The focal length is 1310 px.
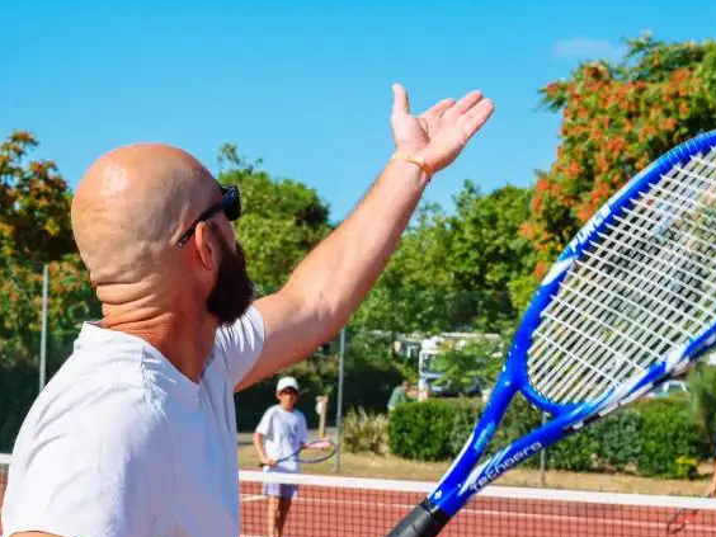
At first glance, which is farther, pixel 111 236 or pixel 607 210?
pixel 607 210

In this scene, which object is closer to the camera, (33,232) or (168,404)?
(168,404)

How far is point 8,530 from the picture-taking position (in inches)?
74.8

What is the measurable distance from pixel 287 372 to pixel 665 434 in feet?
26.5

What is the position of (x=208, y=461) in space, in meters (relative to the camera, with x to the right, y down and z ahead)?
(-0.24, 0.31, 2.07)

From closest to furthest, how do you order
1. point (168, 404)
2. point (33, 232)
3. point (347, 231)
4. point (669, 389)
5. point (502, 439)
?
1. point (168, 404)
2. point (347, 231)
3. point (502, 439)
4. point (669, 389)
5. point (33, 232)

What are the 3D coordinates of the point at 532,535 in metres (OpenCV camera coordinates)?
(1.94, 2.96, 14.46)

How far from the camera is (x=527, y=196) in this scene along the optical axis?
1467 inches

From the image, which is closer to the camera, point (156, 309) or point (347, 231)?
point (156, 309)

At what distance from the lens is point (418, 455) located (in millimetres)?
20379

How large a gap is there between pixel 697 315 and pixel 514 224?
118 ft

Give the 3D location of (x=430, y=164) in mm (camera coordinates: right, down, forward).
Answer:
(174, -247, 3128)

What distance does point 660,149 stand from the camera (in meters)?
23.1

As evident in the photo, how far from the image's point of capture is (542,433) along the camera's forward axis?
2.78 m

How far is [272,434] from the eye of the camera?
12065 mm

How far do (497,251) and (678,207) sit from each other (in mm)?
37545

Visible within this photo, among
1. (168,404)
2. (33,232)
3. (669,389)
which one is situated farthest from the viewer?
(33,232)

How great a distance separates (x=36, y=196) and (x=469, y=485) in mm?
28108

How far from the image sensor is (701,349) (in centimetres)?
287

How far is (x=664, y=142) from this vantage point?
2312cm

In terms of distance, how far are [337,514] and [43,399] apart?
14.3 meters

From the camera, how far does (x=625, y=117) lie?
23744 millimetres

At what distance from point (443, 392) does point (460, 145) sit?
57.7ft
